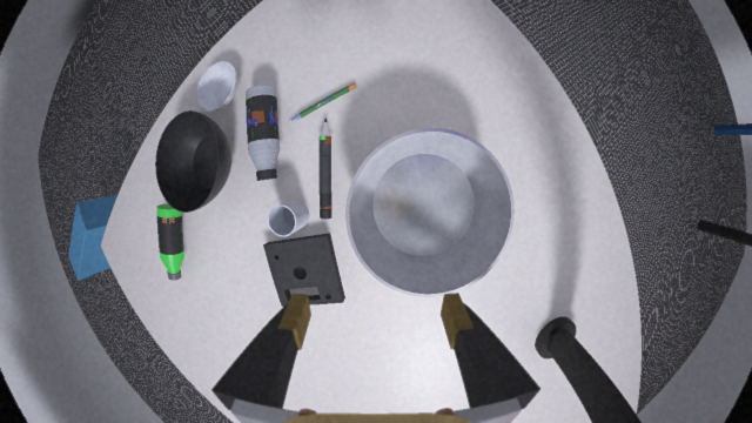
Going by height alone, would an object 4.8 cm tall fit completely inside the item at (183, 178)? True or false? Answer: true
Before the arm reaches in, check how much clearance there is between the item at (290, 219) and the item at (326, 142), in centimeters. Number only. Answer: 1.9
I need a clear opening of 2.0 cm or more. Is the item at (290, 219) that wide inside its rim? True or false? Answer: true
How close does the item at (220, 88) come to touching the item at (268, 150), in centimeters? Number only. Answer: 2.7
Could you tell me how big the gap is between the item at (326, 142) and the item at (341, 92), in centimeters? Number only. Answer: 2.0
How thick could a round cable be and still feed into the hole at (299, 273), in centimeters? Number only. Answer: 2.2
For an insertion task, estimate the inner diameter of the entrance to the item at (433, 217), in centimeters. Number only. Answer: 17.7
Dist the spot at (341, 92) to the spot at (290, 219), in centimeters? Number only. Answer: 19.5
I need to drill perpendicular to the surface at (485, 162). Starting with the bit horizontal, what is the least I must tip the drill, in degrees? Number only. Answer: 7
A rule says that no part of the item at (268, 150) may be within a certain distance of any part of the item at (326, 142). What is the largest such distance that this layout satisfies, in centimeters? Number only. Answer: 5.7
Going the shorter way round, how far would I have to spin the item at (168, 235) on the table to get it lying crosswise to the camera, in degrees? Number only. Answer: 81
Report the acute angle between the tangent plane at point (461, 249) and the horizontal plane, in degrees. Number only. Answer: 72
